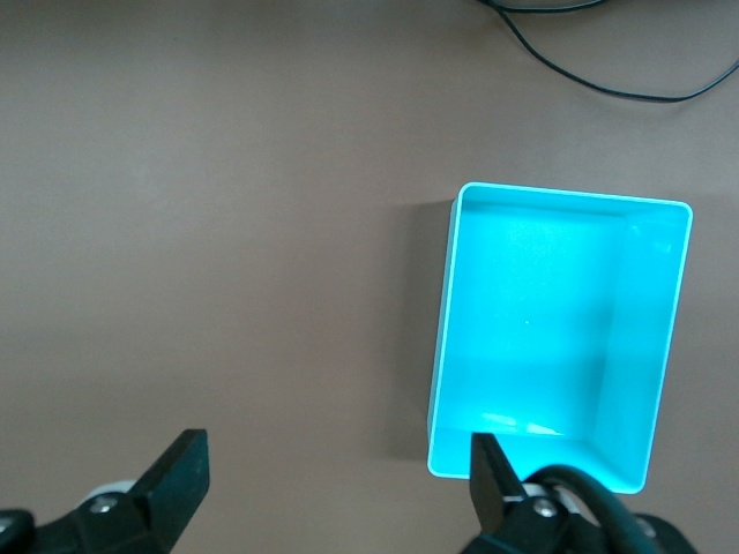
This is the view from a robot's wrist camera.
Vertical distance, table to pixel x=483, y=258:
0 millimeters
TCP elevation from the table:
401 millimeters
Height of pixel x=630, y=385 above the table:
60 millimeters
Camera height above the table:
556 millimeters
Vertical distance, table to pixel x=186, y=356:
0 millimeters
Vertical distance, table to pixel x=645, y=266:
48 millimeters
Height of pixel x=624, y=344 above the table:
33 millimeters
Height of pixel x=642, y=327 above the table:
59 millimeters
